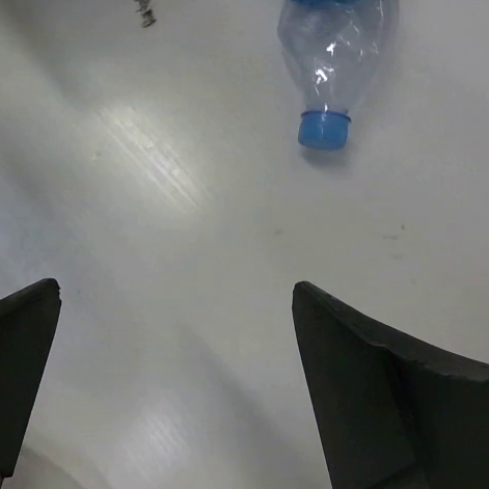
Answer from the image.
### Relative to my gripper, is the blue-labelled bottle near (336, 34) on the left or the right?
right

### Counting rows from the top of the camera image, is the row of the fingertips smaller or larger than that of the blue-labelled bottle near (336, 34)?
larger

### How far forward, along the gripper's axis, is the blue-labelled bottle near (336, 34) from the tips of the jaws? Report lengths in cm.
around 23.3 centimetres

